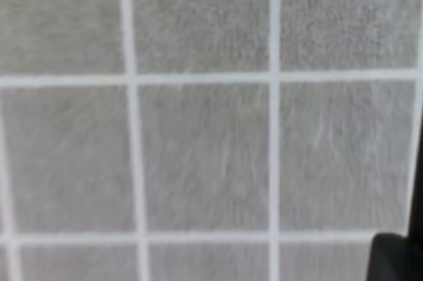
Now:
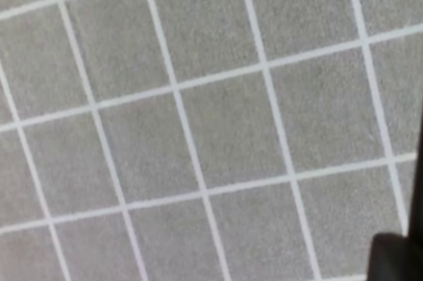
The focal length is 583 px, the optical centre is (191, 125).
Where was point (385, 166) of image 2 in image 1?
[133, 248]
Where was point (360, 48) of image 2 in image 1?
[124, 87]
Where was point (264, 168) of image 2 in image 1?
out of view
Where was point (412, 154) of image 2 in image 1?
[169, 239]
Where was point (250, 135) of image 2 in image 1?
out of view
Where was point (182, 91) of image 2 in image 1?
out of view
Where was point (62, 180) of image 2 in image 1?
out of view
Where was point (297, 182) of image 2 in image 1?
[13, 251]
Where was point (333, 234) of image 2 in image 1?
out of view
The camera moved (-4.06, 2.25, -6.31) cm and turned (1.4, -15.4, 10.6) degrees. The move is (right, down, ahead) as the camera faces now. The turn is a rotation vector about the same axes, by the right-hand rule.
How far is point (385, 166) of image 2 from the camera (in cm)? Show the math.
Match in image 1: (133, 248)
Lens distortion: small
Corrected for the turn = (133, 248) rotated by (-1.4, 15.4, -10.6) degrees = (316, 259)
Shift in y = 259 - 166 = 93 px
Pixels from centre = 259 - 125 = 134 px
Depth = (focal length * move down - pixels from centre * move ahead) / shift = (583 * 2.25 - 134 * (-6.31)) / 93 = (1311.75 - (-845.54)) / 93 = 2157.29 / 93 = 23.2 cm
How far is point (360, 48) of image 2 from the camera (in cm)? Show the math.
Match in image 1: (124, 87)
Lens distortion: small
Corrected for the turn = (124, 87) rotated by (-1.4, 15.4, -10.6) degrees = (276, 100)
Shift in x = 276 - 360 = -84 px
Pixels from centre = 276 - 191 = 85 px
Depth = (focal length * move right - pixels from centre * move ahead) / shift = (583 * (-4.06) - 85 * (-6.31)) / (-84) = (-2366.98 - (-536.35)) / (-84) = -1830.63 / (-84) = 21.8 cm
